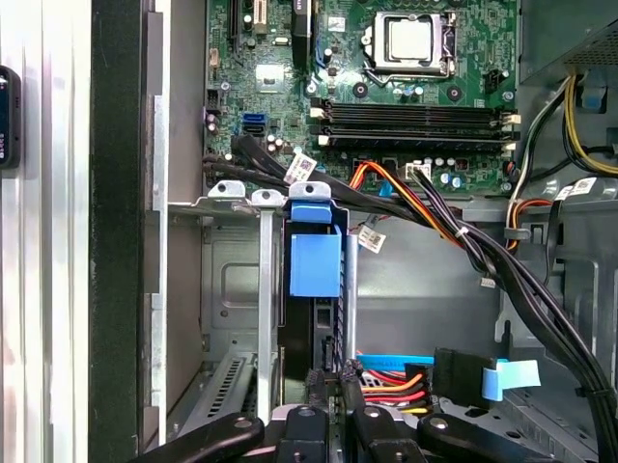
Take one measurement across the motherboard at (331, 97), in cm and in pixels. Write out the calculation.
Physical span ≈ 24.2 cm
Edges: (206, 97), (514, 97)
Span in the image = 514 − 206 = 308 px
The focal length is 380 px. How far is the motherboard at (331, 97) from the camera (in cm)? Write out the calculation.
Distance from the camera = focal length × physical span / span in the image = 380 × 24.2 / 308 = 29.9 cm
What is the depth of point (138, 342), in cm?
14.2
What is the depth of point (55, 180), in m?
0.31
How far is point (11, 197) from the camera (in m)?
0.31
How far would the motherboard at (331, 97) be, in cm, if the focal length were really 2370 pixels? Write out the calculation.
Distance from the camera = focal length × physical span / span in the image = 2370 × 24.2 / 308 = 186.2 cm
